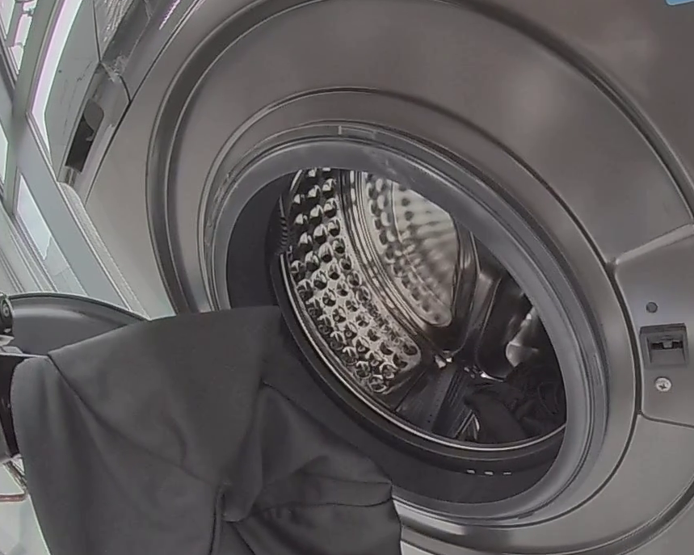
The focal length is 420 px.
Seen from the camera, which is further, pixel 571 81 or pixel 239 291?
pixel 239 291

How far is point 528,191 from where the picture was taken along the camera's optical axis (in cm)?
17.6

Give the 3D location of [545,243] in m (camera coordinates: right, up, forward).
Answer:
(0.086, 0.019, 0.176)

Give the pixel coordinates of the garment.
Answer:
(186, 470)

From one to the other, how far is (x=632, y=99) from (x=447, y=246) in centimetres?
43.6

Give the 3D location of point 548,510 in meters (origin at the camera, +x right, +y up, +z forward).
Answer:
(0.138, -0.164, 0.243)

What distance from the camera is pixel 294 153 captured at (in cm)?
24.5

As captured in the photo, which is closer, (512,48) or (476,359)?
(512,48)

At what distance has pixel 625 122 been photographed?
0.434 feet

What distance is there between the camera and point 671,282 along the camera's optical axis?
0.142 metres

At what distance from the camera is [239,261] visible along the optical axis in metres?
0.355

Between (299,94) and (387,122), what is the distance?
0.057 m

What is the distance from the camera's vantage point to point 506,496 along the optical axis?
11.21 inches

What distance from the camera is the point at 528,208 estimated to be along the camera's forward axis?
0.589ft

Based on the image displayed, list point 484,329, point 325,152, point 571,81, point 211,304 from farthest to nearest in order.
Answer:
point 484,329
point 211,304
point 325,152
point 571,81

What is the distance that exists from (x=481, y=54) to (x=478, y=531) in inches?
14.06

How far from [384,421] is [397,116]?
32.6cm

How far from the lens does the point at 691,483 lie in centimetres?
15.7
